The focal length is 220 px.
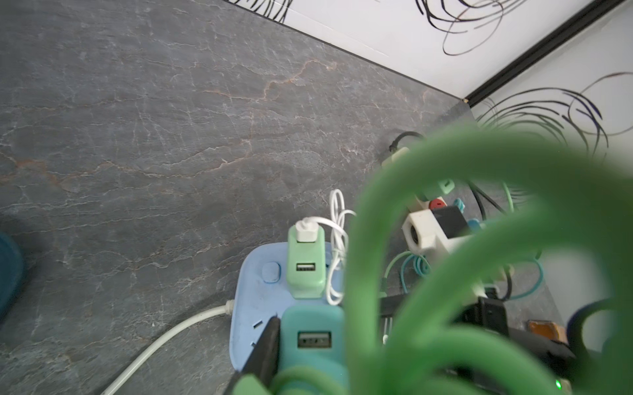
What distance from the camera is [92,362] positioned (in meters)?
0.16

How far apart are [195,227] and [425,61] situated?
62.8 centimetres

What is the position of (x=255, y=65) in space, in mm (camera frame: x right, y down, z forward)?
(-88, -188, 328)

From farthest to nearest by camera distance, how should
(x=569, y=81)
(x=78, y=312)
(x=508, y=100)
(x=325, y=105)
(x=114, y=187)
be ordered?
(x=508, y=100), (x=569, y=81), (x=325, y=105), (x=114, y=187), (x=78, y=312)

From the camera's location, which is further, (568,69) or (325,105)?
(568,69)

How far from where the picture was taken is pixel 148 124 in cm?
23.1

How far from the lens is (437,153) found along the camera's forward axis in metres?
0.06

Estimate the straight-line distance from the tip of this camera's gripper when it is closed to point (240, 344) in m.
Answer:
0.10

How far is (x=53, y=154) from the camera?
0.19 metres

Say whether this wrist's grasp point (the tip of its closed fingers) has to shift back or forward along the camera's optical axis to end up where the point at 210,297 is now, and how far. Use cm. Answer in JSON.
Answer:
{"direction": "forward", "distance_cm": 10.9}

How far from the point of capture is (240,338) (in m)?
0.16

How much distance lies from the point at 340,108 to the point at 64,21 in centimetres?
34.1

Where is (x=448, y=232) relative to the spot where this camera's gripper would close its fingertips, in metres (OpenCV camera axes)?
(0.115, -0.024, 0.095)

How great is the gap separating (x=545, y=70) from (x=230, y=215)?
32.86 inches

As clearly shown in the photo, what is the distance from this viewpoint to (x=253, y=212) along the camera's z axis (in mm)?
250

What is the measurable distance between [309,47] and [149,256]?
15.60 inches

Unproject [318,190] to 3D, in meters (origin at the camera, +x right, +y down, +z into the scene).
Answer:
(0.005, -0.012, 0.304)

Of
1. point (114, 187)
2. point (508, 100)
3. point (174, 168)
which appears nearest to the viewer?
point (114, 187)

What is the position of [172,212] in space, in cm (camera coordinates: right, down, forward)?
(-13.7, 1.1, 21.4)

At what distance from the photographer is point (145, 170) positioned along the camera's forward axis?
0.21 meters

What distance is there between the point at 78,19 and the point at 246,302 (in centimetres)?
32.8

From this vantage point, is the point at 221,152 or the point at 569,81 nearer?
the point at 221,152

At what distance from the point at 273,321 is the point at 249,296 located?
0.314ft

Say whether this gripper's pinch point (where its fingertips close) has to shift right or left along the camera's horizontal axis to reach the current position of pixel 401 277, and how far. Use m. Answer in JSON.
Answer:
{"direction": "right", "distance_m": 0.125}

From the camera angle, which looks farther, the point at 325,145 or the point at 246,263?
the point at 325,145

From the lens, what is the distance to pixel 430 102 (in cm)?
55.7

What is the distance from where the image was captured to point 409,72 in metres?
0.58
